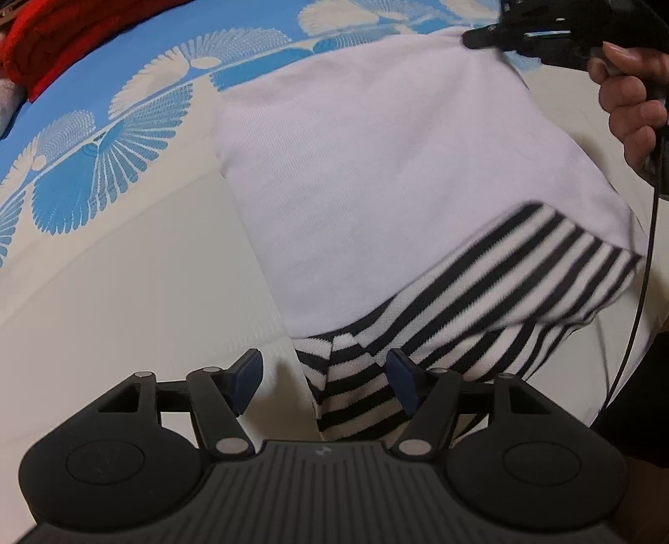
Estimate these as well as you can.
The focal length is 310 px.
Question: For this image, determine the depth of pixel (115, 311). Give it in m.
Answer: 0.216 m

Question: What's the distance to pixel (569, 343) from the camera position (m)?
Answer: 0.188 m

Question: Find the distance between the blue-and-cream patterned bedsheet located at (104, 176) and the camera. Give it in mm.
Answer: 268 mm

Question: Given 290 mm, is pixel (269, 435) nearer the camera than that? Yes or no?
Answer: yes

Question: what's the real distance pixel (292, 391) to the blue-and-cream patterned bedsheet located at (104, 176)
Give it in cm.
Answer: 30.6 cm

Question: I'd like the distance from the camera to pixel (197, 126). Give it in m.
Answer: 0.280 m

